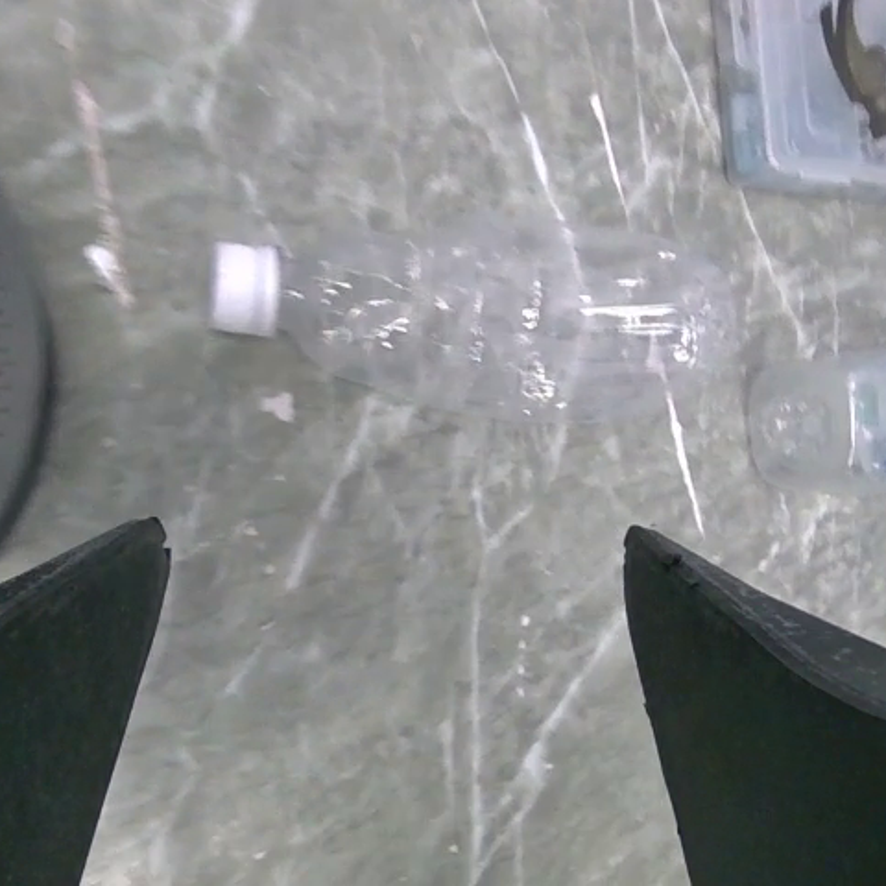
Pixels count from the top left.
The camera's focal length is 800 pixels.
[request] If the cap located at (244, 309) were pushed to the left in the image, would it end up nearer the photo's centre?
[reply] No
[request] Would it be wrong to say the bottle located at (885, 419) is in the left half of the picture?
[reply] Yes
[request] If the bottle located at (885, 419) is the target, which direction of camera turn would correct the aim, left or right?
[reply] Right
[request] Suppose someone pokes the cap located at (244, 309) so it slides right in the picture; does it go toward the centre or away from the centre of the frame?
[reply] Toward the centre
